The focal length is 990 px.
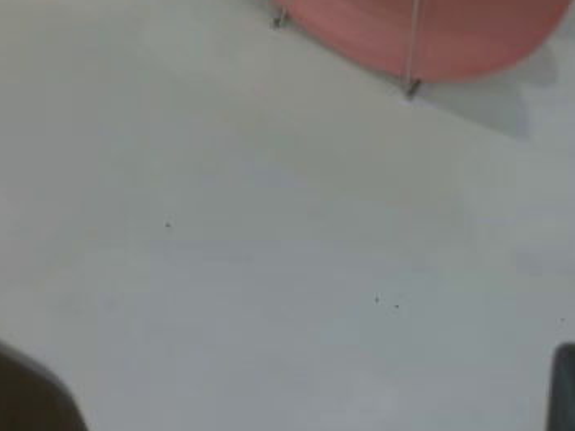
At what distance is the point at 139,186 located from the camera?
48.4 cm

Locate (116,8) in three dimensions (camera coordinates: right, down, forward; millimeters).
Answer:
(-92, -112, 536)

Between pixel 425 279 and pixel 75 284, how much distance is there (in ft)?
0.533

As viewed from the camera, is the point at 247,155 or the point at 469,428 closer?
the point at 469,428

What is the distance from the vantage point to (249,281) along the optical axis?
464 mm

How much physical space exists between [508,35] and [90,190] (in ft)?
0.705

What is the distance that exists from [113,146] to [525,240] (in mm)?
208

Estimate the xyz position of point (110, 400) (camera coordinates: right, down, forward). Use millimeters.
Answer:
(-76, 80, 433)

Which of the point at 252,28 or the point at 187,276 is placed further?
the point at 252,28

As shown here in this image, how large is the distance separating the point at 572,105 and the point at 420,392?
185mm

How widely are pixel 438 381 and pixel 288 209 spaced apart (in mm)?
108

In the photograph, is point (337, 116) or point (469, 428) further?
point (337, 116)

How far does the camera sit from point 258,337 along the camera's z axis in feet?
1.481

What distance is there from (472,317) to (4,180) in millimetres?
232

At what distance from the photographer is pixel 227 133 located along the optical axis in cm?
50.3

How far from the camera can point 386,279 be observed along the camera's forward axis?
0.469 meters

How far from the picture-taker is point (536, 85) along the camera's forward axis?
0.530 meters

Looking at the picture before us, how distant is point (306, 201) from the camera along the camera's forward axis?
486mm

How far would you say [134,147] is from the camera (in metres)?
0.495

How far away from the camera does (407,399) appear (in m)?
0.442

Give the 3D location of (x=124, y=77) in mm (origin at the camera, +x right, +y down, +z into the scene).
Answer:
(-84, -72, 515)
